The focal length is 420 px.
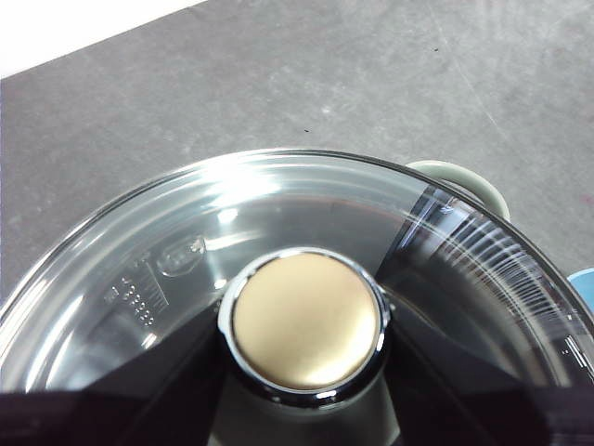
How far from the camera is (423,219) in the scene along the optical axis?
202mm

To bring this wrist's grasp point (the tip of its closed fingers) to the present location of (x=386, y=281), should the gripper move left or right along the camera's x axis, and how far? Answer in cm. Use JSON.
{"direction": "right", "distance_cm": 4.1}

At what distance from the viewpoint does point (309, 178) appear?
8.68 inches

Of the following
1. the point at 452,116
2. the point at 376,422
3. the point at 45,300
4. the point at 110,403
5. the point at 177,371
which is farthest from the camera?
the point at 452,116

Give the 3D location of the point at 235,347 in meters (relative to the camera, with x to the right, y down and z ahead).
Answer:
(-0.015, 0.028, 0.094)

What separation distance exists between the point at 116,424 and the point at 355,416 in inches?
2.51

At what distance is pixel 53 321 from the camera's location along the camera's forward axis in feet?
0.579

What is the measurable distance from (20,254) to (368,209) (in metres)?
0.312

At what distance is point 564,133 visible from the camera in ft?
1.485

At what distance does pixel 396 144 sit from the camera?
1.448 feet

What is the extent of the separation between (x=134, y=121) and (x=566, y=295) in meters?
0.431

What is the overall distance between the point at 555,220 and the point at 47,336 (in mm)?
395

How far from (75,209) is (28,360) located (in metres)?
0.248

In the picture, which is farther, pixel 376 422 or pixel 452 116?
pixel 452 116

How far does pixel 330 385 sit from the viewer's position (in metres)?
0.089

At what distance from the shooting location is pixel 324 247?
0.214m

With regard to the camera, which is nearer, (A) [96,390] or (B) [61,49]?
(A) [96,390]

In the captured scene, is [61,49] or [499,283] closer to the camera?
[499,283]

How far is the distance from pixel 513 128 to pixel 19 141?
523mm

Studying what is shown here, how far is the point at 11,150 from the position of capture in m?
0.433

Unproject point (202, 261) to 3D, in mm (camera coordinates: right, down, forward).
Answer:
(-51, 19, 212)

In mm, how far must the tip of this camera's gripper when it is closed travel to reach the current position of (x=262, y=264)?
31

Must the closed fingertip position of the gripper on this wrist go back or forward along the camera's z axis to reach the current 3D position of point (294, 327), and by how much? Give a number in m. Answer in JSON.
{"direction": "back", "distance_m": 0.036}

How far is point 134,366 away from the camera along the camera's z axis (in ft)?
0.289

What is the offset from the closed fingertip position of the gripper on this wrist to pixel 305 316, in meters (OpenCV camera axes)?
(0.001, -0.005, -0.034)

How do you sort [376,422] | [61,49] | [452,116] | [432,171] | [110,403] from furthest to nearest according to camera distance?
[61,49] > [452,116] > [432,171] > [376,422] > [110,403]

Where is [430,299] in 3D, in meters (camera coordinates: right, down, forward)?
(0.059, 0.036, 0.199)
